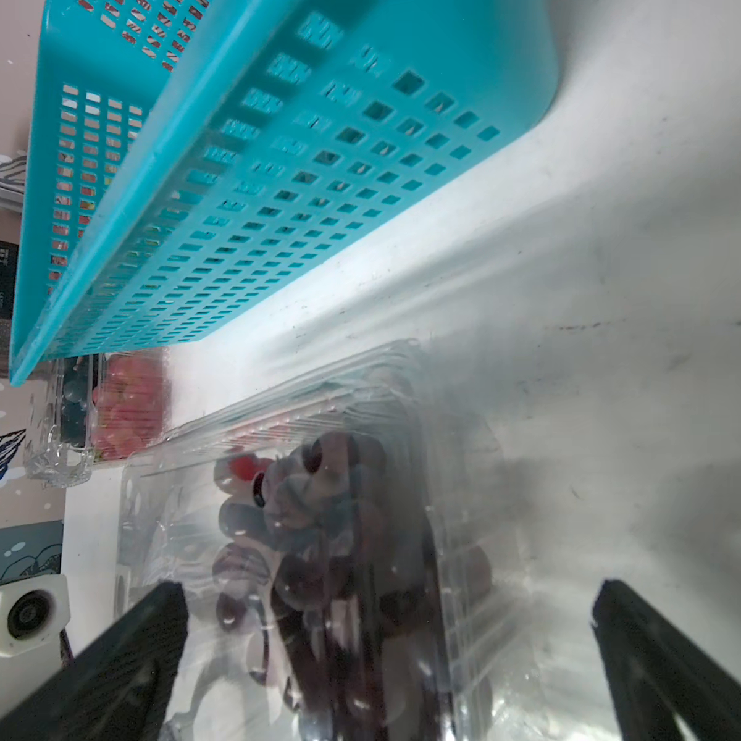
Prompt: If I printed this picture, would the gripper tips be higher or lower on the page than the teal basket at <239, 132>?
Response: lower

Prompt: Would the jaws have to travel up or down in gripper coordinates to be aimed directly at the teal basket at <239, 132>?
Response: up

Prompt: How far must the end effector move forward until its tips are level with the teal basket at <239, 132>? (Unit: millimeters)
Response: around 50mm

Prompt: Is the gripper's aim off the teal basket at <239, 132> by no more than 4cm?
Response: no

